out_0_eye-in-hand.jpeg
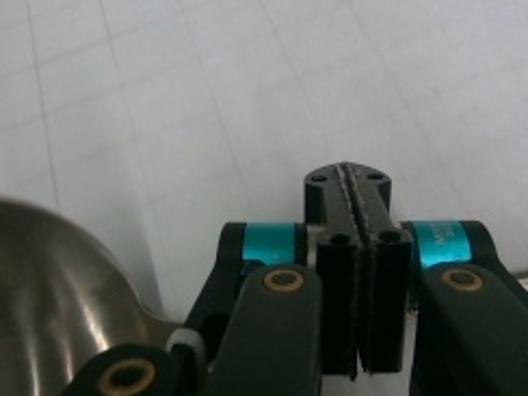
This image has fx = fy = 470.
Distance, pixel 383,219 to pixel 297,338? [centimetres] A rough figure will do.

It comes to 3 cm.

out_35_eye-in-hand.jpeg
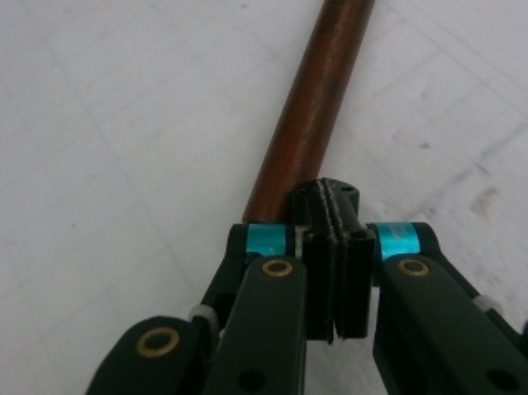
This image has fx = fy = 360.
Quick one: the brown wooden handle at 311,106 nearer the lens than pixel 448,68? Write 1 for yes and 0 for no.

1

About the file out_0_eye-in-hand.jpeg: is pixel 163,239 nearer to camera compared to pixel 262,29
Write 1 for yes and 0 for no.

1

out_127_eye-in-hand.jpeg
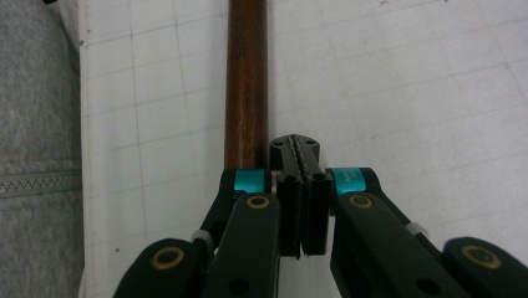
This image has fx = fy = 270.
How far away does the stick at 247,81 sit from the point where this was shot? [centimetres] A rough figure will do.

Maybe 11 cm.

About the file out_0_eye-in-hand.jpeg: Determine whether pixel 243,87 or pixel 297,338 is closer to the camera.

Going with pixel 297,338.

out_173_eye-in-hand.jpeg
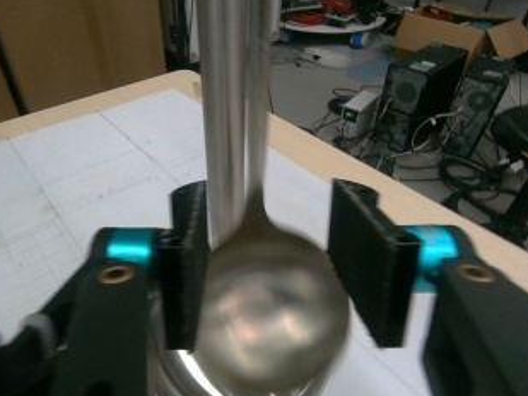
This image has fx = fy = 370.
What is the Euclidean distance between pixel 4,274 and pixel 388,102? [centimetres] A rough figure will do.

I'd say 156 cm.

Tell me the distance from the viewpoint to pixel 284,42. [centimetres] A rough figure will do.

Estimated at 280 cm.

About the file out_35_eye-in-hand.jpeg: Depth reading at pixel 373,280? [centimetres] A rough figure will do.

8 cm or so.

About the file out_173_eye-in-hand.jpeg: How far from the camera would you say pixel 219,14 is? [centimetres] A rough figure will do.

It's about 13 cm away.

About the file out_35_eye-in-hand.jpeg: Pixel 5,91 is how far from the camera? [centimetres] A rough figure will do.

Estimated at 15 cm.

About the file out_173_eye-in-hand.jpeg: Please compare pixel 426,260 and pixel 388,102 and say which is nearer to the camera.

Pixel 426,260, it seems.

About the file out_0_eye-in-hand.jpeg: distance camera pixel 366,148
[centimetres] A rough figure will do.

Maybe 12 cm.

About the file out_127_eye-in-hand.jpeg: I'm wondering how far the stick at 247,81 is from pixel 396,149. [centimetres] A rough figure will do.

Just about 7 cm.

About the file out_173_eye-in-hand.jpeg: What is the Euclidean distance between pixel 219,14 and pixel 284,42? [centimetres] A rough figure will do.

290 cm or so.

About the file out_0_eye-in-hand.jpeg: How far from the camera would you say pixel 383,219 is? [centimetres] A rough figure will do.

Depth: 8 cm.

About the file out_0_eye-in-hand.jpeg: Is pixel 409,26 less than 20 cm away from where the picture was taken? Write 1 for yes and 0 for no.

1

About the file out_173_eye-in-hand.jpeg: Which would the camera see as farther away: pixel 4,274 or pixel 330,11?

Pixel 330,11, I'd say.

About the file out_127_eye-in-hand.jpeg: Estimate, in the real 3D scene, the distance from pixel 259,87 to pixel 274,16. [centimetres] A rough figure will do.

Approximately 4 cm.

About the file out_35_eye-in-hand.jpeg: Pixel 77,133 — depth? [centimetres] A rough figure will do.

Depth: 14 cm.

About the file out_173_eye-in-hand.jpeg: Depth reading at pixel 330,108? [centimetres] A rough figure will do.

About 197 cm.

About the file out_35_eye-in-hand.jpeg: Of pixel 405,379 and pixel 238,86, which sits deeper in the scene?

Pixel 238,86 sits farther back.

